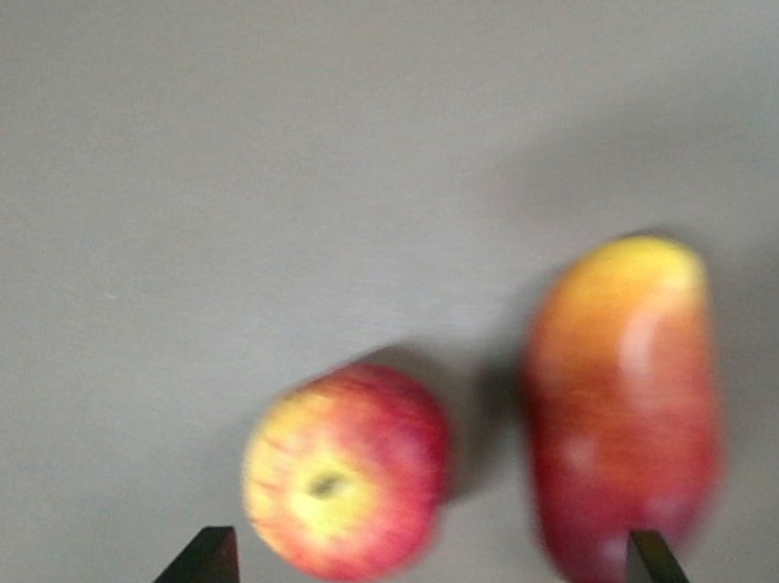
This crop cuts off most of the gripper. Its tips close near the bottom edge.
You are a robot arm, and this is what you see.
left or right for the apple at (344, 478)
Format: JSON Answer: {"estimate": "left"}
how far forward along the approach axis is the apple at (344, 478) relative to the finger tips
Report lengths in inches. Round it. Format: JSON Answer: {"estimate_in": 2}
